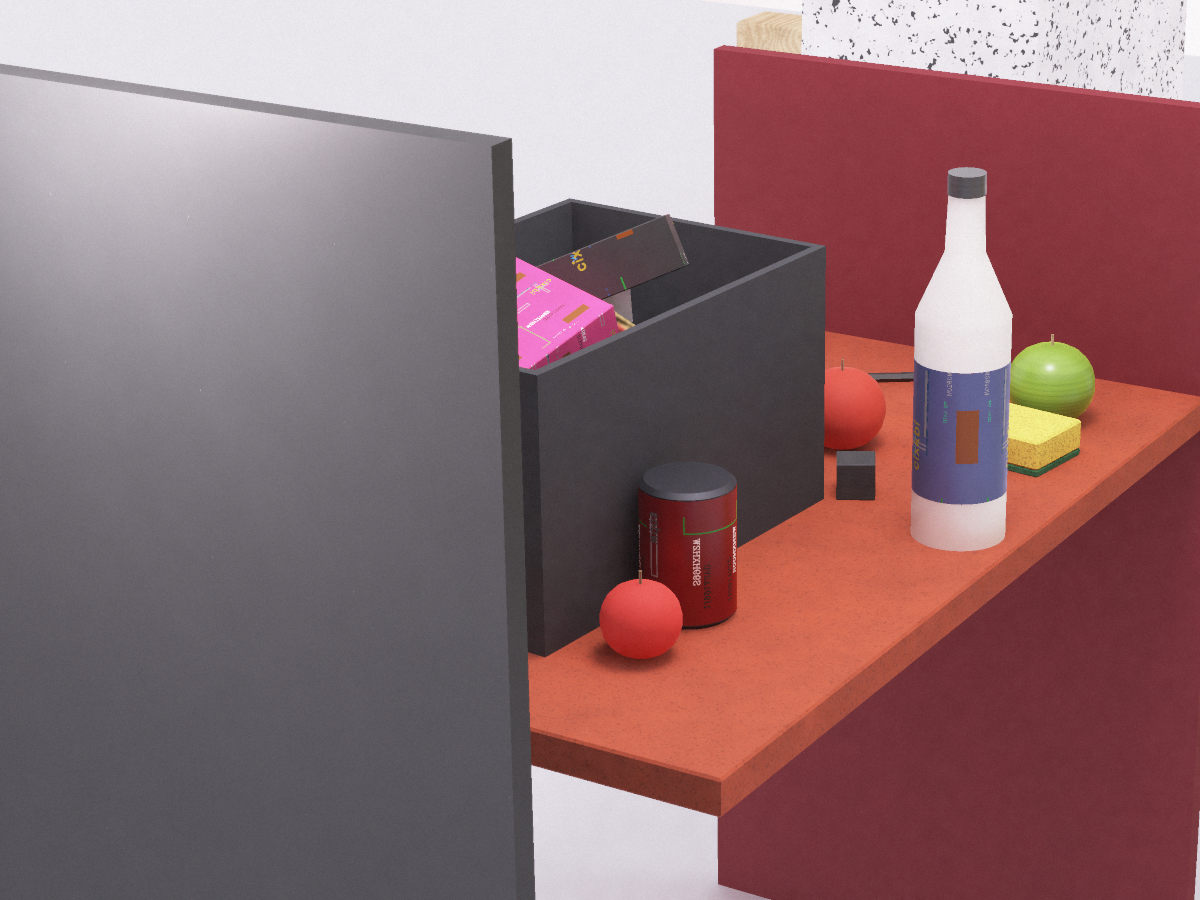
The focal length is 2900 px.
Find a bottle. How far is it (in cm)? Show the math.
Pixel: (961, 385)
Opposite edges: (958, 550), (966, 167)
Size in pixels = sqrt((966 - 958)**2 + (550 - 167)**2) = 383 px
Physical size ~ 30.7 cm
Depth = focal length * physical size / size in pixels = 2900 * 30.7 / 383 = 232.5 cm
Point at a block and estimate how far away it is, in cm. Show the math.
Pixel: (855, 475)
Opposite edges: (856, 451), (856, 499)
Size in pixels = 499 - 451 = 48 px
Physical size ~ 4.0 cm
Depth = focal length * physical size / size in pixels = 2900 * 4.0 / 48 = 241.7 cm
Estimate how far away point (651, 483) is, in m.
2.162
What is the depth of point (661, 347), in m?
2.182
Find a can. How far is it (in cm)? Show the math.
Pixel: (691, 538)
Opposite edges: (687, 462), (687, 629)
Size in pixels = 629 - 462 = 167 px
Physical size ~ 12.6 cm
Depth = focal length * physical size / size in pixels = 2900 * 12.6 / 167 = 218.8 cm
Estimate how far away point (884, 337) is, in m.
2.802
